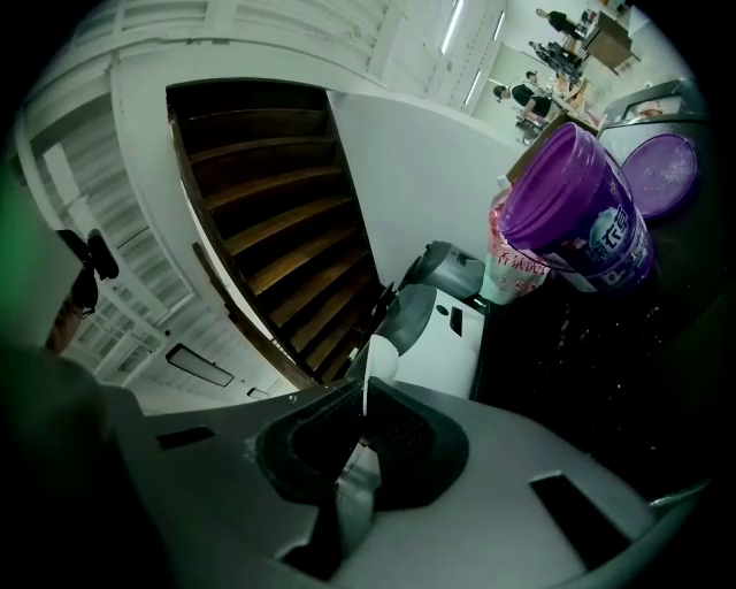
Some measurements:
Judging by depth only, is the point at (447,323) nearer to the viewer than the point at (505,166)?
Yes
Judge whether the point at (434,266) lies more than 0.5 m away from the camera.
Yes
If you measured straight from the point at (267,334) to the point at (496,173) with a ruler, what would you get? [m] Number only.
2.326
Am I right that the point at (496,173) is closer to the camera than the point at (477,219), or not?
Yes
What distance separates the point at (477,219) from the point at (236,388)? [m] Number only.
4.369
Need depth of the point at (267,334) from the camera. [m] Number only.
1.526
